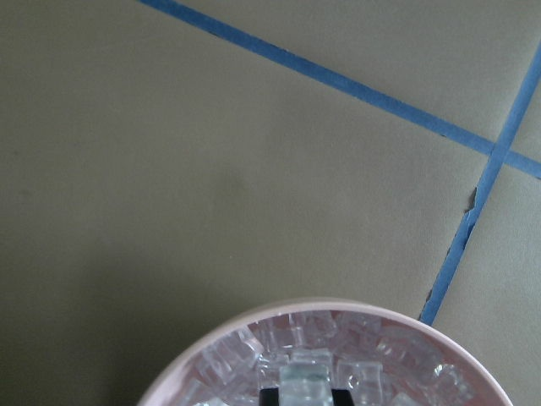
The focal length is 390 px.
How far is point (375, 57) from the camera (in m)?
0.270
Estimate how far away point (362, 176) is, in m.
0.272
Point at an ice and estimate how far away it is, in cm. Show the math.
Location: (359, 376)
Edges: (336, 383), (380, 383)
Apparent size = 380 − 336 = 44 px
True size ≈ 2.5 cm
Depth = focal length × true size / apparent size = 390 × 2.5 / 44 = 22.2 cm
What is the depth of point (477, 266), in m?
0.275
